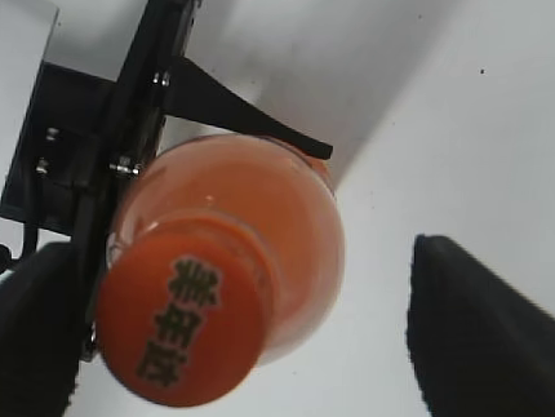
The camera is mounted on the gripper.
hey which is further back, the spot at pixel (225, 174) or the cap at (183, 313)
Reply in plain English. From the camera's viewpoint, the farther of the spot at pixel (225, 174) and the cap at (183, 313) is the spot at pixel (225, 174).
Tell me the distance between the camera and the spot at pixel (485, 119). In centimetres, please. Reply in plain English. The spot at pixel (485, 119) is at a depth of 31.8 cm.
What's the camera depth reading for the spot at pixel (109, 17) (centimetres)? Reply in plain English. From where the picture was taken, the spot at pixel (109, 17) is about 32.6 cm away.
Compute the depth of the spot at pixel (176, 391) in camera coordinates. In centimetres, please. Reply in plain English. Along the camera's viewing axis, the spot at pixel (176, 391) is 10.4 cm out.
ok so the spot at pixel (442, 364) and the spot at pixel (533, 346), which one is further away from the camera in this shot
Reply in plain English. Comparing how far the spot at pixel (442, 364) and the spot at pixel (533, 346) are from the camera, the farther is the spot at pixel (442, 364).
For this image, determine the depth of the spot at pixel (110, 381). In centimetres, please. Reply in plain English. The estimated depth of the spot at pixel (110, 381) from the camera is 35.9 cm.
distance the cap at (183, 313) and the spot at pixel (225, 174)
In centimetres, please. Reply in plain English. Measured point to point, the cap at (183, 313) and the spot at pixel (225, 174) are 4.9 cm apart.
